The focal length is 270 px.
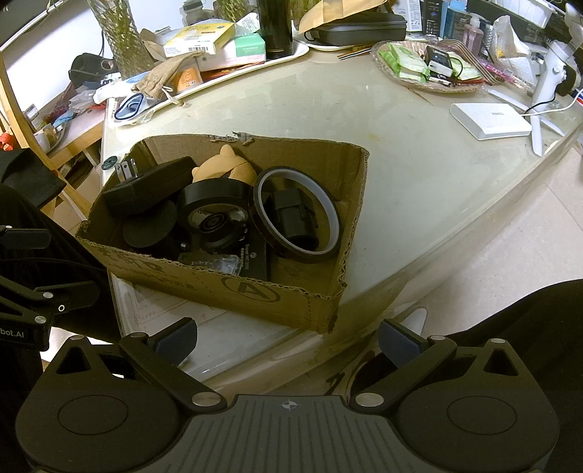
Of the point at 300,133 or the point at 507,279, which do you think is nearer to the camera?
the point at 300,133

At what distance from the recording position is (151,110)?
0.405 metres

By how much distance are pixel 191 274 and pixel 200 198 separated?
0.064 m

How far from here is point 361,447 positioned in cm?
3.9

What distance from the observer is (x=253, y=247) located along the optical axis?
0.232 meters

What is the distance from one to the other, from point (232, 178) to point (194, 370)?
166mm

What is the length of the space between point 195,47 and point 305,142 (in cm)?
36.7

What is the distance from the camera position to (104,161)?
366 mm

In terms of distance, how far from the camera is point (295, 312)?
0.181 m

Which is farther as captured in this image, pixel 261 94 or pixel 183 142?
pixel 261 94

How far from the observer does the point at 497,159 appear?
31.1 centimetres

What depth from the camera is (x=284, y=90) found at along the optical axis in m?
0.422

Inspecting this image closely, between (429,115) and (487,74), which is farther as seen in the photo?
(487,74)

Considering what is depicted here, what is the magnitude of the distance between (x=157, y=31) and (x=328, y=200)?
3.320 ft

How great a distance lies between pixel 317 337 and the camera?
0.225 m

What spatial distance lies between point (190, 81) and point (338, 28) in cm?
31.0

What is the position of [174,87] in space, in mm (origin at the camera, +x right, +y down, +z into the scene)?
(-204, -267, 412)

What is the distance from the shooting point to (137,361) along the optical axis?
65 millimetres

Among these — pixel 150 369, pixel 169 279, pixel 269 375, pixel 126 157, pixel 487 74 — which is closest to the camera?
pixel 150 369

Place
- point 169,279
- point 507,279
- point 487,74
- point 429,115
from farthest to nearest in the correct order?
point 507,279 > point 487,74 > point 429,115 > point 169,279

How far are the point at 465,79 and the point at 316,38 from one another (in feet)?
1.093

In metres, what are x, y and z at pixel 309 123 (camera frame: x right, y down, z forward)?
(0.025, -0.157, 0.363)

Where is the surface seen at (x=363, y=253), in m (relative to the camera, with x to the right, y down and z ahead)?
(0.067, 0.016, 0.253)
